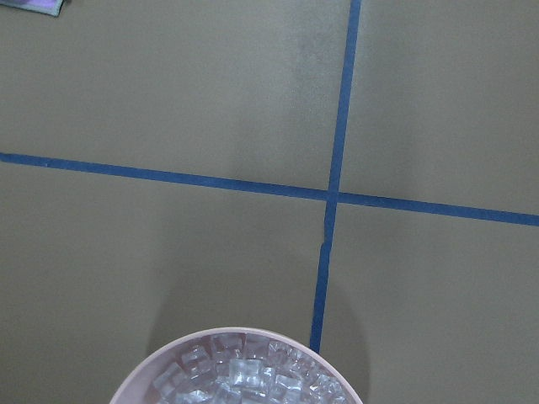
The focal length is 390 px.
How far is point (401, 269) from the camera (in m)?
0.361
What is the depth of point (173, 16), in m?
0.402
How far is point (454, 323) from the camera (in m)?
0.353
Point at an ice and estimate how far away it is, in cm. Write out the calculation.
Position in the image: (244, 370)
Edge pixels: (229, 374), (260, 374)
Size in pixels = 260 - 229 = 31 px
True size: about 2.4 cm
Depth = focal length * true size / size in pixels = 390 * 2.4 / 31 = 30.2 cm
